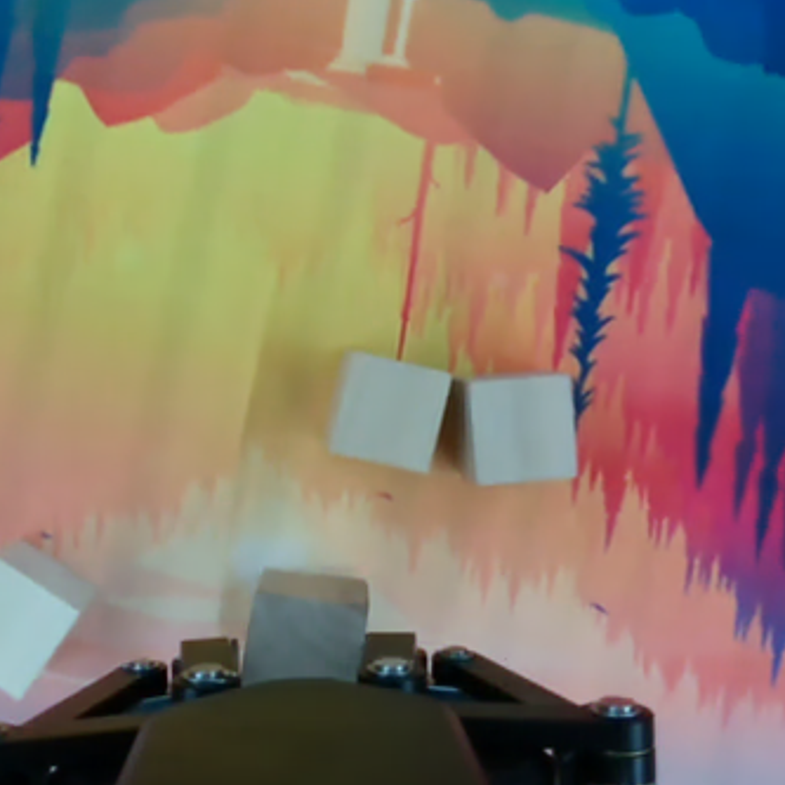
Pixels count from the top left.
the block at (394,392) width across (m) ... 0.031
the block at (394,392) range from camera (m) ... 0.305
